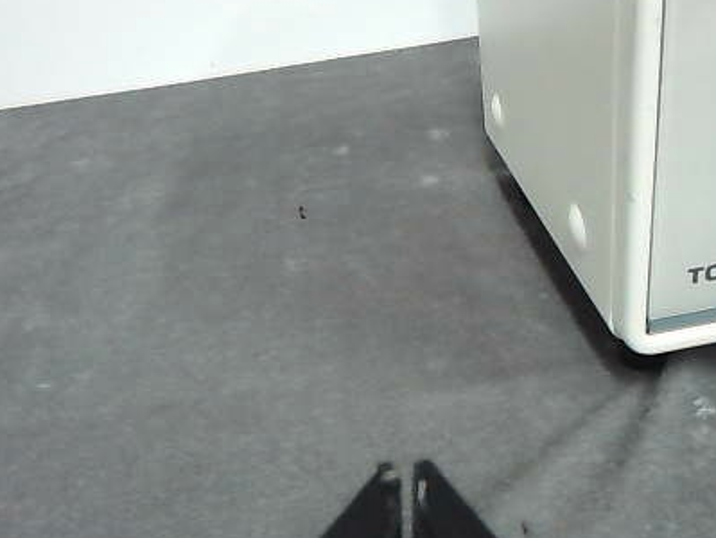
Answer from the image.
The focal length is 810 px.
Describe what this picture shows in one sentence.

A white, boxy object with rounded edges stands on a worn dark grey surface in front of a white background, with the tips of a black gripper visible at the bottom.

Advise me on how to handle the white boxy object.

Support it firmly from both sides and keep it level when moving it, rather than pinching one corner.

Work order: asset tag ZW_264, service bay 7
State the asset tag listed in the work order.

ZW_264

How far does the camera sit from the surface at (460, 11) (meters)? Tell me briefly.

Around 0.681 metres.

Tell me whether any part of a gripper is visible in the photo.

Yes, the tips of a dark gripper can be seen at the bottom edge.

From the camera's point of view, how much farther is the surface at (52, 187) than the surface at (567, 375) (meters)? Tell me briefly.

Around 0.234 metres, I think.

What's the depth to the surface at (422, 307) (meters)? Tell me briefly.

0.366 metres.

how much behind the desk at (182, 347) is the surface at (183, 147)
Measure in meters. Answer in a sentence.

I'd say 0.204 metres.

